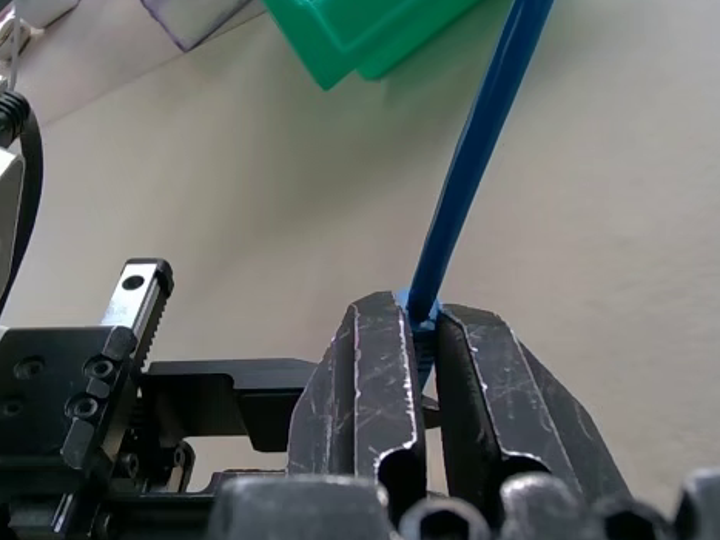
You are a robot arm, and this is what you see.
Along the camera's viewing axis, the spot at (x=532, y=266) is 164 mm out.
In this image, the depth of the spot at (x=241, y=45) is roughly 342 mm.
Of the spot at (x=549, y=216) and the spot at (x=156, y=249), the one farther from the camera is the spot at (x=156, y=249).
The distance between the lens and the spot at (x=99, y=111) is 420 mm.
